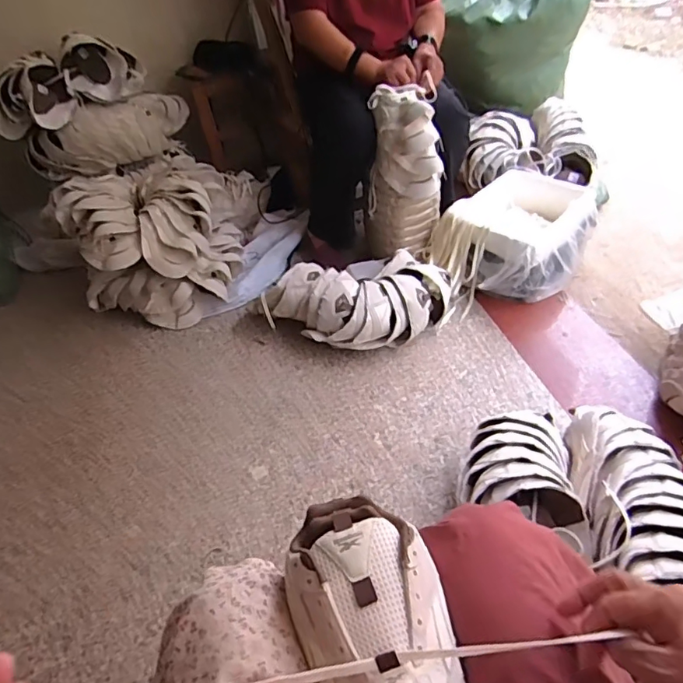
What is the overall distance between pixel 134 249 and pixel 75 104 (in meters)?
0.60

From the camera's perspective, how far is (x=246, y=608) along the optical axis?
42.4cm

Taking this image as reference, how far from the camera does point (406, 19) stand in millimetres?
1365

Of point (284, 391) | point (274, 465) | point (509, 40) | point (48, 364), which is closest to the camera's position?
point (274, 465)

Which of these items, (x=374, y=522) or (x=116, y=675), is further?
(x=116, y=675)

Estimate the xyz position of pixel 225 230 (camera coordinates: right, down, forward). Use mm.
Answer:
(-338, -322, 1513)

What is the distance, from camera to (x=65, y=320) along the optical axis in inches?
57.49

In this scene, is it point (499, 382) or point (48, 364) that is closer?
point (499, 382)

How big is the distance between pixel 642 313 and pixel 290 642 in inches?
49.32

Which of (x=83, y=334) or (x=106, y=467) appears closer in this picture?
(x=106, y=467)

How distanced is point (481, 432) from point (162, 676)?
25.97 inches

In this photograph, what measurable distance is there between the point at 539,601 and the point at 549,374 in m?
0.81

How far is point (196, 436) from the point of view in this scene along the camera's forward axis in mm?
1111

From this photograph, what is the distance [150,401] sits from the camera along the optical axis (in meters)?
1.20

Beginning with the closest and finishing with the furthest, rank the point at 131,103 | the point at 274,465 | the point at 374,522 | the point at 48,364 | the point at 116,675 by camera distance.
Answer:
1. the point at 374,522
2. the point at 116,675
3. the point at 274,465
4. the point at 48,364
5. the point at 131,103

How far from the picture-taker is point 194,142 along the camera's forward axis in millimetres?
1813

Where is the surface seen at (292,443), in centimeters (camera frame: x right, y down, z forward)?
(-10.0, 20.9, 107.2)

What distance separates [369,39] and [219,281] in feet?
2.44

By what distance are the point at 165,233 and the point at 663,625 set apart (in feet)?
4.07

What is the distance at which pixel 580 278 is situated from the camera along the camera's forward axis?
141.4 cm

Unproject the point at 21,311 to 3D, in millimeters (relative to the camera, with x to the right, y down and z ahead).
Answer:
(-939, -88, 1526)

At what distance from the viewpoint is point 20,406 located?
1.23 metres

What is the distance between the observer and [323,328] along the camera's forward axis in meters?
1.19
